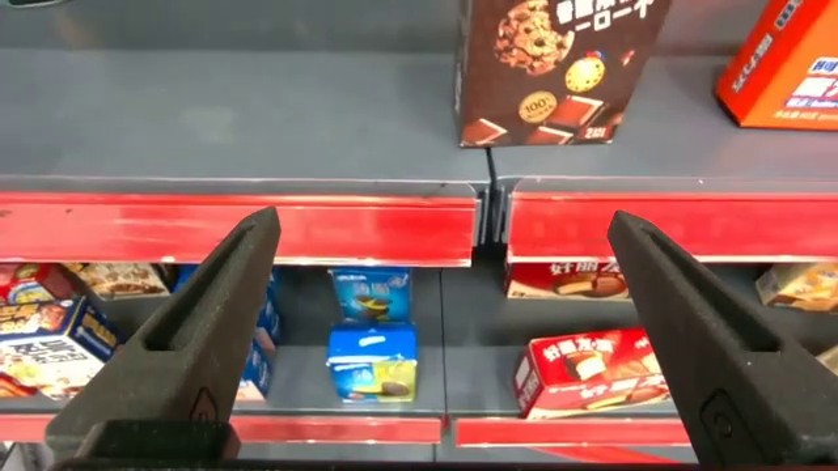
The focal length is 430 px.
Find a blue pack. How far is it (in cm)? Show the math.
Position in the image: (371, 287)
Edge pixels: (337, 294), (410, 294)
Size in pixels = 410 - 337 = 73 px
True size ~ 9.6 cm
Distance = focal length * true size / size in pixels = 430 * 9.6 / 73 = 56.5 cm
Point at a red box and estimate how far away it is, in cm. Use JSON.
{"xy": [585, 373], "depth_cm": 48.7}
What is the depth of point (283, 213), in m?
0.23
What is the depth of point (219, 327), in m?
0.08
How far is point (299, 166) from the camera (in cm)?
24.2
